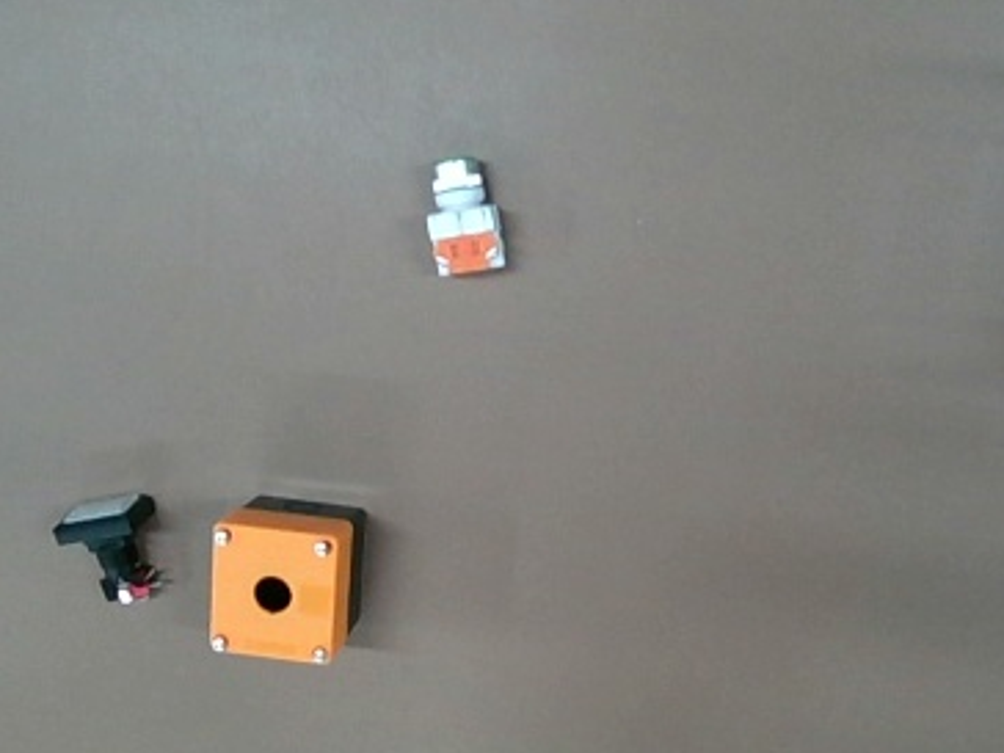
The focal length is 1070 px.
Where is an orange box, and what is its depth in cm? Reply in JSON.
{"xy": [285, 572], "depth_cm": 59.9}
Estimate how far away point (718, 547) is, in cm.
64.6
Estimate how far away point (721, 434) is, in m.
0.632
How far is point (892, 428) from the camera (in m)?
0.625
